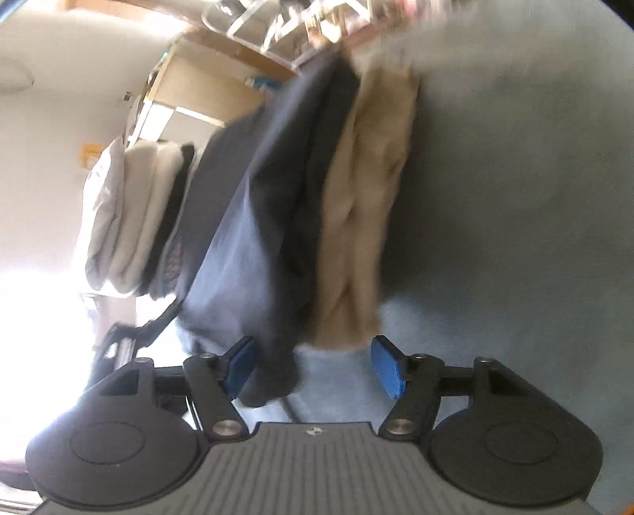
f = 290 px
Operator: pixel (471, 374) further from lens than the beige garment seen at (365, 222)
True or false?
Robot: False
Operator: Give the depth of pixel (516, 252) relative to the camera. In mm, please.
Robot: Approximately 142 mm
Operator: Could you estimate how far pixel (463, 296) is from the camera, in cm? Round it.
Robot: Approximately 17 cm
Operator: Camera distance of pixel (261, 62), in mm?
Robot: Approximately 965 mm
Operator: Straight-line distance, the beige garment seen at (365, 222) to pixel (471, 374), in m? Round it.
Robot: Approximately 0.12 m
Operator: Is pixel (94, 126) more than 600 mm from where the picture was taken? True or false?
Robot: True
